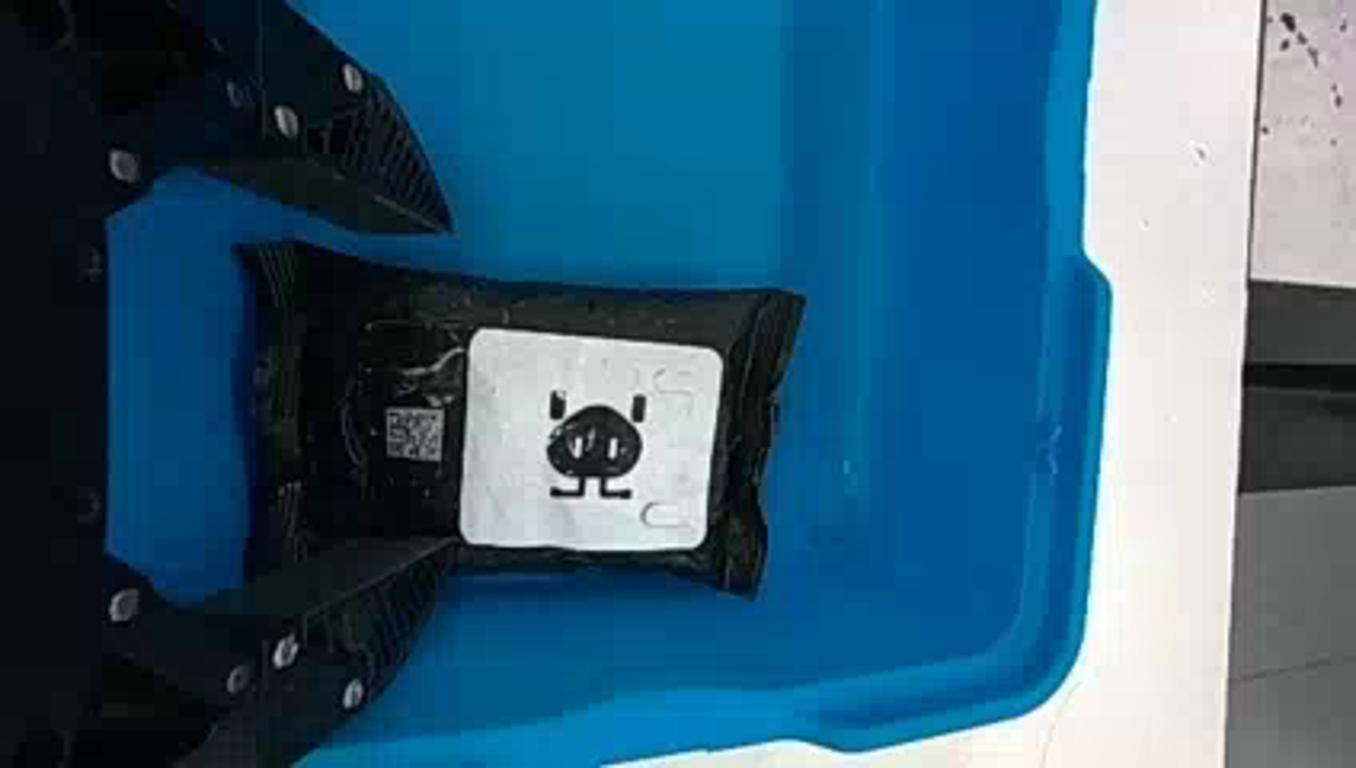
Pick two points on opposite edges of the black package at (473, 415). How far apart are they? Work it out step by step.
Actual size: about 13.4 cm
Edges: (256, 393), (768, 445)
Size in the image = sqrt((768 - 256)^2 + (445 - 393)^2) = 515 px
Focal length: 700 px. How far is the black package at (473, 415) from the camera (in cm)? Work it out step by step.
Depth = focal length * actual size / size in the image = 700 * 13.4 / 515 = 18.2 cm
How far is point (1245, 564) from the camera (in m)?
1.42
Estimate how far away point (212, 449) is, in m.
0.18
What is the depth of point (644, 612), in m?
0.19
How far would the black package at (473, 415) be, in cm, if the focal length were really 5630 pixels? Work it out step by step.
Depth = focal length * actual size / size in the image = 5630 * 13.4 / 515 = 146.5 cm
